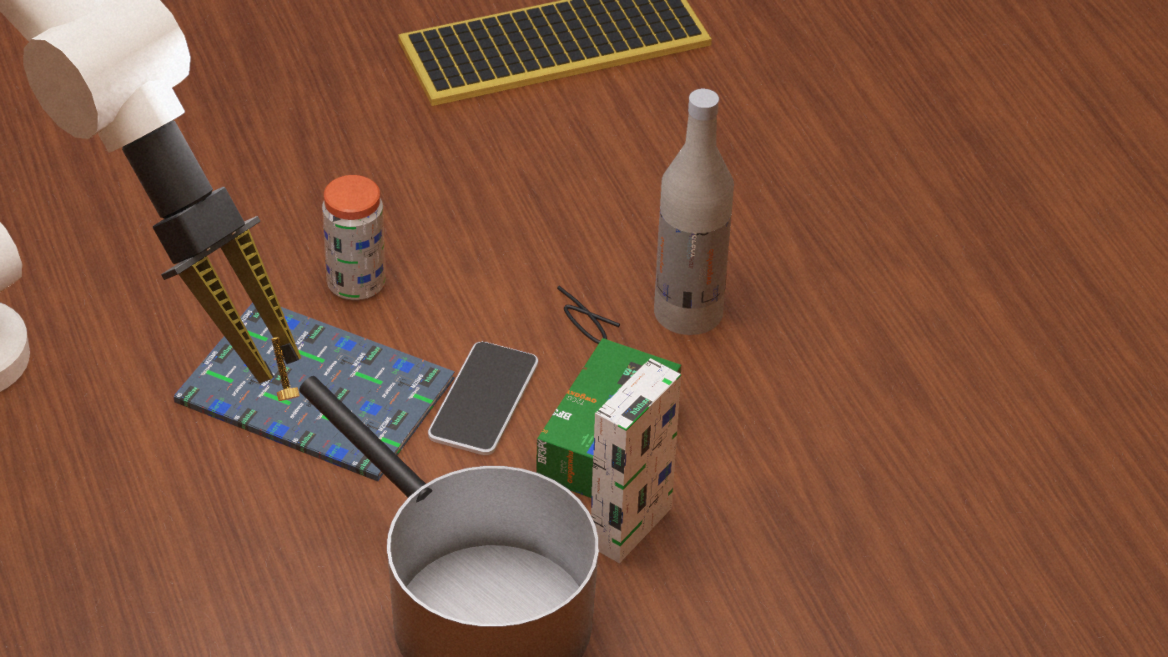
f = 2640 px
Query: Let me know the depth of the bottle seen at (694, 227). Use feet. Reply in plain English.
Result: The bottle seen at (694, 227) lies at roughly 9.1 feet from the camera.
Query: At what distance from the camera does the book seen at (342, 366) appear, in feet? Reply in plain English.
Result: Along the camera's viewing axis, the book seen at (342, 366) is 9.2 feet out.
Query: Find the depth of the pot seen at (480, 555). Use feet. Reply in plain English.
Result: The distance between the lens and the pot seen at (480, 555) is 8.6 feet.
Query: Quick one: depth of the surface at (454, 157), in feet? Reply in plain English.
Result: The distance between the camera and the surface at (454, 157) comes out to 10.1 feet.
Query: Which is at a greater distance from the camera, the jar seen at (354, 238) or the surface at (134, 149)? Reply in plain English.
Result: Of the jar seen at (354, 238) and the surface at (134, 149), the camera is farther from the jar seen at (354, 238).
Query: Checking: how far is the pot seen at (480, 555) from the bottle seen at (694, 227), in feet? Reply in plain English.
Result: A string stretched from the pot seen at (480, 555) to the bottle seen at (694, 227) would measure 1.4 feet.
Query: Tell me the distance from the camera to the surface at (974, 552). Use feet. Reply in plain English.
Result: The distance from the camera to the surface at (974, 552) is 8.7 feet.
